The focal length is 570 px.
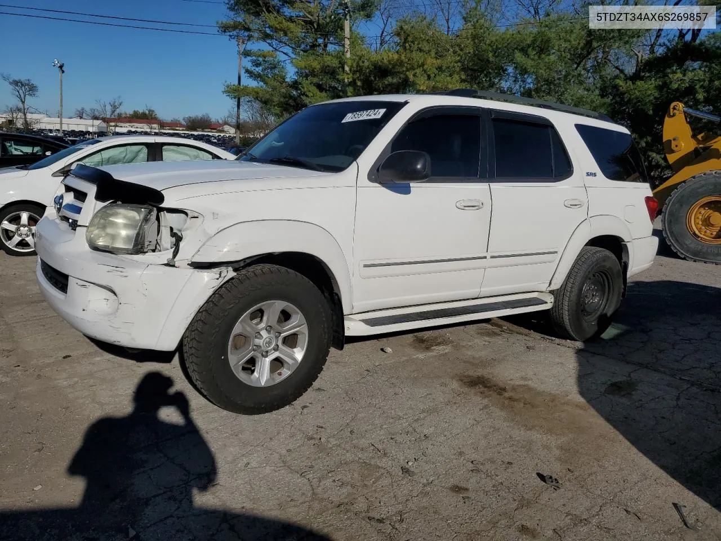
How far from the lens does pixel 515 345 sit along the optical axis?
4.95m

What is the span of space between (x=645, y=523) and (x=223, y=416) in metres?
2.27

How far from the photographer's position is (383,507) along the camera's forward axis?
262cm

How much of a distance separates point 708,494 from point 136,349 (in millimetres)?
3101

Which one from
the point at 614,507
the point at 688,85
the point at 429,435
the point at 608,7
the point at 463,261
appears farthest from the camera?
the point at 608,7

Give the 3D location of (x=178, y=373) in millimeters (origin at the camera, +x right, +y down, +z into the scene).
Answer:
(-1248, 708, 3896)

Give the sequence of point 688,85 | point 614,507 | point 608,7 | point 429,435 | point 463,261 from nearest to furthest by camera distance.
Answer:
1. point 614,507
2. point 429,435
3. point 463,261
4. point 688,85
5. point 608,7

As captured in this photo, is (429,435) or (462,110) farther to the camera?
(462,110)

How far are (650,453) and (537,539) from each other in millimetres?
1169

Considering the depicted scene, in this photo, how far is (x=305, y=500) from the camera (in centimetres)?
264

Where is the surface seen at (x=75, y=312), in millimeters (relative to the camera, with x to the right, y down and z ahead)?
(-1556, 229, 3104)

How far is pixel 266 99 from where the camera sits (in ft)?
82.2

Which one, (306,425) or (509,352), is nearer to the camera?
(306,425)

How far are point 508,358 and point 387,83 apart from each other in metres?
17.4

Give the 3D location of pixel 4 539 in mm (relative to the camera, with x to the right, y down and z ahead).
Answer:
(-1422, 1071, 2271)

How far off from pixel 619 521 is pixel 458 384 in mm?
1545

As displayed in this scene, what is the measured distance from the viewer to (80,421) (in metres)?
3.21

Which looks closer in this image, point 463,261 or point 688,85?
point 463,261

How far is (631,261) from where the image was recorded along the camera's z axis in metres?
5.34

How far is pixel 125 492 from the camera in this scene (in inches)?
103

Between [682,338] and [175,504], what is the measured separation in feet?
15.5

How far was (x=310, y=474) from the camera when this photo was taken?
9.35 ft

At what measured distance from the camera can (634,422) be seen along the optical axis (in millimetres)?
3586
